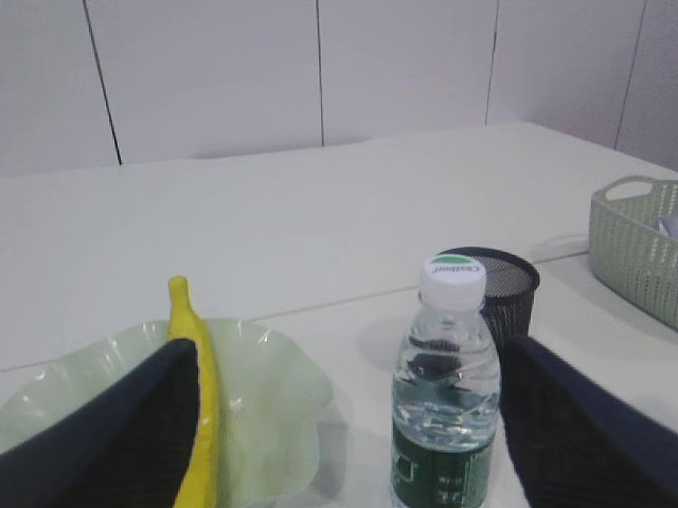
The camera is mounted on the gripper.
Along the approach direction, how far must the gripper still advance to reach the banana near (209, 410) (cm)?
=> 19.6 centimetres
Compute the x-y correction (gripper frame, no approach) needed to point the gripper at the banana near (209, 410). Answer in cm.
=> left 9.5 centimetres, down 17.1 centimetres
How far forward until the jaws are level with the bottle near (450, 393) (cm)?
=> 11.8 centimetres
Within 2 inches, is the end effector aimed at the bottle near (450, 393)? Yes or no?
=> no
